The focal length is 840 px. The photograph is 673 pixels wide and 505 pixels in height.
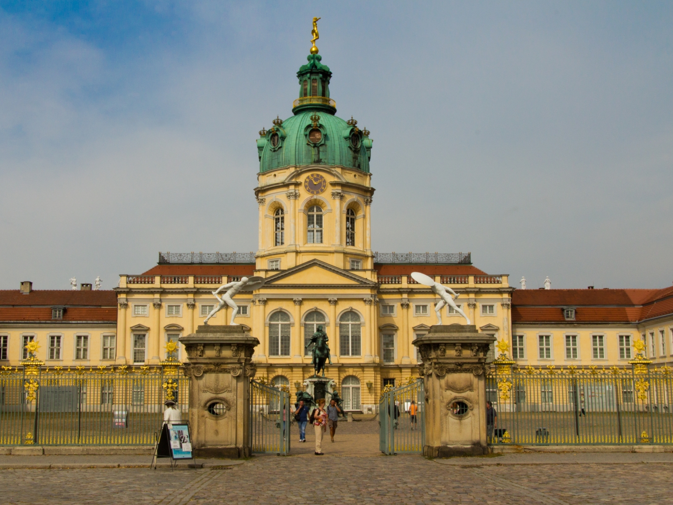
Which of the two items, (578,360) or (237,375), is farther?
(578,360)

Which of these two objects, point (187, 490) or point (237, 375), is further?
point (237, 375)

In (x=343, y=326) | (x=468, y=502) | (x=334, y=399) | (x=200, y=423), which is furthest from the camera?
(x=343, y=326)

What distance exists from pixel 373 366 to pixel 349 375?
1932 millimetres

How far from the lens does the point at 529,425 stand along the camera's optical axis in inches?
1025

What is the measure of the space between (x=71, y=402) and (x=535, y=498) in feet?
52.4

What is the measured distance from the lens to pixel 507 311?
224 feet

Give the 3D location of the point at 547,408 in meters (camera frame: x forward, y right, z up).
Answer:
(31.64, 7.86, -5.82)

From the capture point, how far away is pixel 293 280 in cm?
6463

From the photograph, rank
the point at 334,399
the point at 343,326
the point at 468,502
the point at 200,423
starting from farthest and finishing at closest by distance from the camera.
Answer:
the point at 343,326 > the point at 334,399 > the point at 200,423 > the point at 468,502

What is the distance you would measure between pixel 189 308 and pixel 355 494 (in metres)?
52.2

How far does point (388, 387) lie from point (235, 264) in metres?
33.3

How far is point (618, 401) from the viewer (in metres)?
25.6

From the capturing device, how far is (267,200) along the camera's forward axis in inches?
2705

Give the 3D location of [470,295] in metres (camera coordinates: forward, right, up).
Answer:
(68.35, 10.80, -3.45)

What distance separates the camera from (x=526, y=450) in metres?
24.1

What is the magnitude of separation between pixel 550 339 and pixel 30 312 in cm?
4395

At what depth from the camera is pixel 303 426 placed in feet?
102

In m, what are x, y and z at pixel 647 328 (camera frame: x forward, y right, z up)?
(69.27, 25.33, -6.16)

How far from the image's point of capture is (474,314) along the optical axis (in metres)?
68.1

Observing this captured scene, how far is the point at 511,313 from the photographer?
70.4 meters

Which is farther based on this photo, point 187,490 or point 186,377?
point 186,377

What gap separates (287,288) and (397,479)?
45.5m
